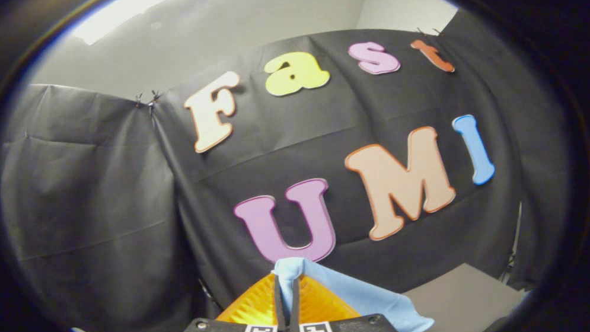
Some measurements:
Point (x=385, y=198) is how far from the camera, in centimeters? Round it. Depth: 50 centimeters.
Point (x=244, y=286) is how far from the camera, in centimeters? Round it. Depth: 53 centimeters.
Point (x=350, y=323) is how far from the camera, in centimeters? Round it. Depth: 5 centimeters.
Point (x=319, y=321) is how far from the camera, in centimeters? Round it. Depth: 6 centimeters.
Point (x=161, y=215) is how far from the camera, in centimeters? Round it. Depth: 51 centimeters.
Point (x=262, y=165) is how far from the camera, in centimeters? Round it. Depth: 56 centimeters.
